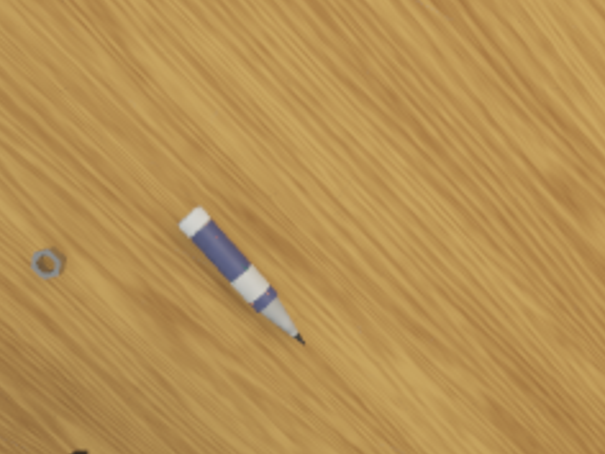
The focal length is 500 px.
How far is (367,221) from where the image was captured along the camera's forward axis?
0.288 m

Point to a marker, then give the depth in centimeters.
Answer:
(237, 270), 27.4 centimeters

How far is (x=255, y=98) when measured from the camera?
0.904 ft

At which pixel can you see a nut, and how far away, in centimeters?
(42,268), 28.3 centimeters

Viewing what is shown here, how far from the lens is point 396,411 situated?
0.308 meters

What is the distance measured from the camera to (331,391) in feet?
1.000

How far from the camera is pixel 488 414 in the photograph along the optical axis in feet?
1.016
